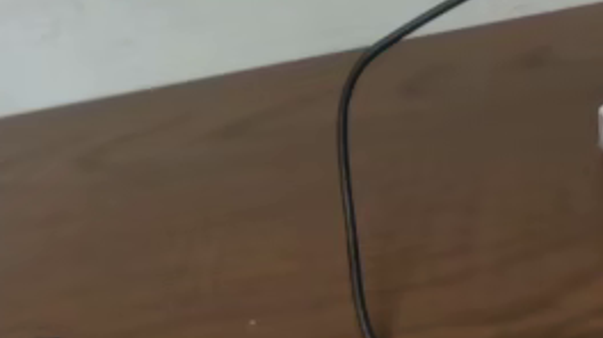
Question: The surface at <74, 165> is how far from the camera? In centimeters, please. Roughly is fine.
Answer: Its depth is about 58 cm.

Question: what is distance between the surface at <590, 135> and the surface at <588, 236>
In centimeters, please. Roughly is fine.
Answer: Looks like 10 cm.

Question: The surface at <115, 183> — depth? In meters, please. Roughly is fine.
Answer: Somewhere near 0.54 m.

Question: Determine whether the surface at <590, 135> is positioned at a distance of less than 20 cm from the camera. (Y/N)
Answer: N

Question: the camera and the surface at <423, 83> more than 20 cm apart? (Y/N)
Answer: Y

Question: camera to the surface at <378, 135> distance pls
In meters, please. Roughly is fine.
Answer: It's 0.50 m away.

